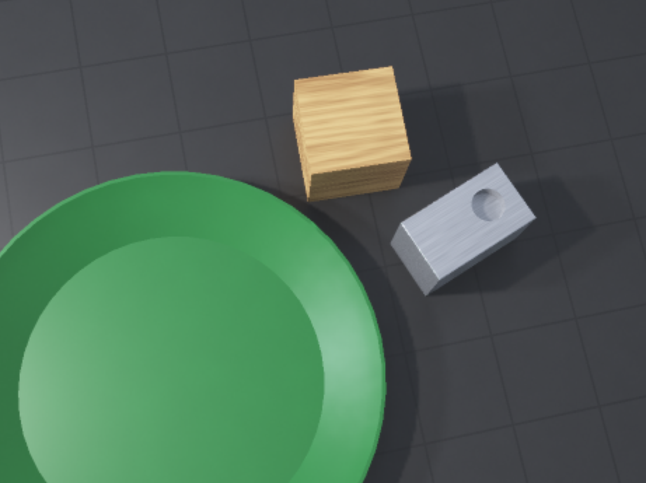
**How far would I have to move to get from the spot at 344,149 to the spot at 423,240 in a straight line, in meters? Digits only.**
0.07

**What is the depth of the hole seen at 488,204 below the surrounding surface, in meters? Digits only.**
0.01

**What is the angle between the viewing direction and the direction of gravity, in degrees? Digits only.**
14

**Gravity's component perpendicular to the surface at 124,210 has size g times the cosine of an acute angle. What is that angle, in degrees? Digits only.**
37

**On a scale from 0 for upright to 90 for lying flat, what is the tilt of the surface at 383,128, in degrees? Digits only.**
90

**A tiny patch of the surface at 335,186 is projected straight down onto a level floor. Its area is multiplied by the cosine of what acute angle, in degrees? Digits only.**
90

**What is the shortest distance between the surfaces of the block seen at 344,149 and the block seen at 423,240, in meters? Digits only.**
0.03

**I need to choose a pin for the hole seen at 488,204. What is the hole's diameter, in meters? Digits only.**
0.02

